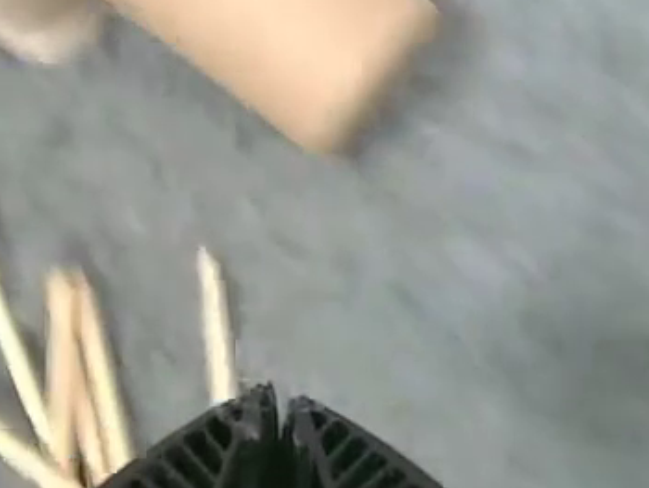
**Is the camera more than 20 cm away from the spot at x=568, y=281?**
yep

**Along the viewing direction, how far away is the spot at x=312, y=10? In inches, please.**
Its depth is about 8.8 in.

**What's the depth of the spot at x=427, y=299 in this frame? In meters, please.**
Close to 0.250 m.

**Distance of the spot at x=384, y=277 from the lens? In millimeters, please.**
Close to 252 mm.

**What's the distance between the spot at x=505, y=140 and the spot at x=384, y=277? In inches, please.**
Looks like 2.3 in.

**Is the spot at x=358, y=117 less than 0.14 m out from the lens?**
nope

